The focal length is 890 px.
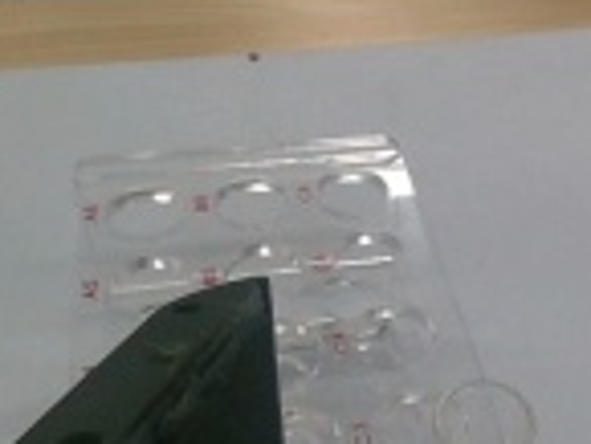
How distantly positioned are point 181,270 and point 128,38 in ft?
0.904

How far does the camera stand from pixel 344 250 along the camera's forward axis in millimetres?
208

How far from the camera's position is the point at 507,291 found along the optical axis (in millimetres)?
291

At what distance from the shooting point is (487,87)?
1.268 ft

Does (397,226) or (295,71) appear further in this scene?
(295,71)

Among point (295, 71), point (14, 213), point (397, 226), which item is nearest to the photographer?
point (397, 226)

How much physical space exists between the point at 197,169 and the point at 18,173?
139 mm

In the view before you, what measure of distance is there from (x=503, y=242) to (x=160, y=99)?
15.3 centimetres

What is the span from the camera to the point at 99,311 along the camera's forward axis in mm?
196

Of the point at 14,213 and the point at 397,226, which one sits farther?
the point at 14,213

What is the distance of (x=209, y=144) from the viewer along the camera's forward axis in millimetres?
359

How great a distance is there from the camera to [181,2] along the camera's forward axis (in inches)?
19.11

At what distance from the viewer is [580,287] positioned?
0.291 metres

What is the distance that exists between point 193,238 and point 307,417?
0.058 m

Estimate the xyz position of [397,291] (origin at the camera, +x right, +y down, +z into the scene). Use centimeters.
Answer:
(2.3, 1.5, 19.8)

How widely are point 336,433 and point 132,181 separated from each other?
0.089 metres

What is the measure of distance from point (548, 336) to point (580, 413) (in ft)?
0.105

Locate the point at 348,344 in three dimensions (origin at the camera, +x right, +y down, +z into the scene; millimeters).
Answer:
(11, 25, 186)

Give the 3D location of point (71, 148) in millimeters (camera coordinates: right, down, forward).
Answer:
(-79, -26, 358)

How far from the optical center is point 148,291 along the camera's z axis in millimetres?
199

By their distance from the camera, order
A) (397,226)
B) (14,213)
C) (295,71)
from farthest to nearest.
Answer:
(295,71)
(14,213)
(397,226)

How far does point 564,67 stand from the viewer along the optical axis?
39.8cm
